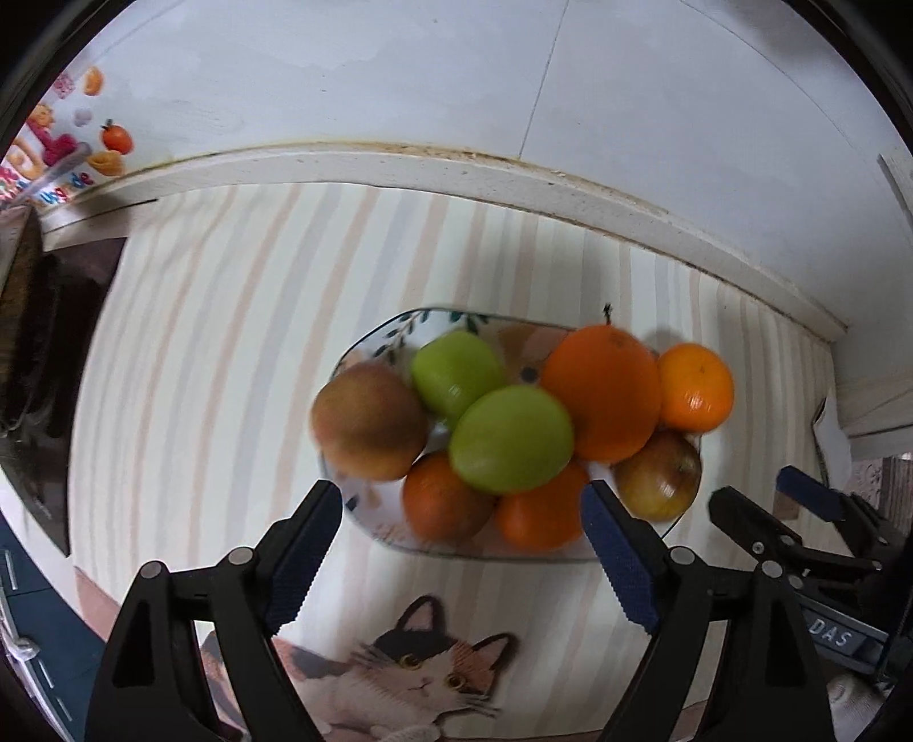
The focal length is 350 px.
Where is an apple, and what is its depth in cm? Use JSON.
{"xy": [659, 477], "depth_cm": 18.2}
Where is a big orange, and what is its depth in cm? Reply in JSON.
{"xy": [602, 394], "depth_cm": 17.4}
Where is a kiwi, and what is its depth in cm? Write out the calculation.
Location: (368, 420)
Endpoints: (329, 381), (409, 468)
Apparent span = sqrt((409 - 329)**2 + (468 - 381)**2) = 118 px
True span ~ 6.0 cm
Distance = focal length * true span / apparent span = 350 * 6.0 / 118 = 17.8 cm
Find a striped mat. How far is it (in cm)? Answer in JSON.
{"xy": [240, 320], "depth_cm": 24.3}
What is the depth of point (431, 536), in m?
0.181
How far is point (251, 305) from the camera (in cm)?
24.6
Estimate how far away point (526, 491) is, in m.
0.181
